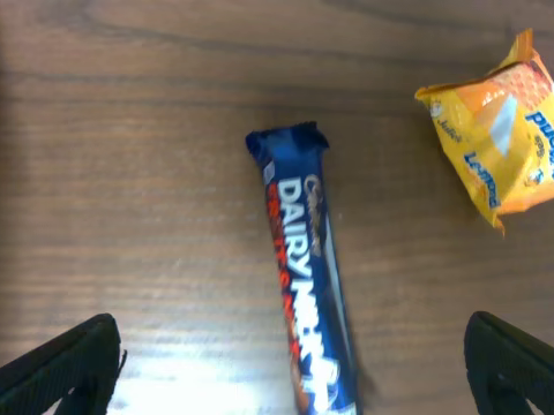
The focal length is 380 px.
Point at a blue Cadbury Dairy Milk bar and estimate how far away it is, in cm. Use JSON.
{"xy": [285, 149], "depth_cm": 16.0}
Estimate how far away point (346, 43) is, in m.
0.188
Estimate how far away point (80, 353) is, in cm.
8.0
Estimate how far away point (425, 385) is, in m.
0.179
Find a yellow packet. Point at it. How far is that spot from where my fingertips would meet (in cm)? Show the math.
Where the fingertips would meet: at (285, 343), depth: about 9.5 cm
Yellow packet: at (506, 128), depth: about 15.8 cm
Ahead = object depth - fingertip depth = 15.8 - 9.5 = 6.3 cm
Right of the fingertips: about 9.4 cm
Down from the fingertips: about -6.8 cm
Straight-line distance = sqrt(ahead^2 + right^2 + down^2) = sqrt(6.3^2 + 9.4^2 + (-6.8)^2) = 13.2 cm
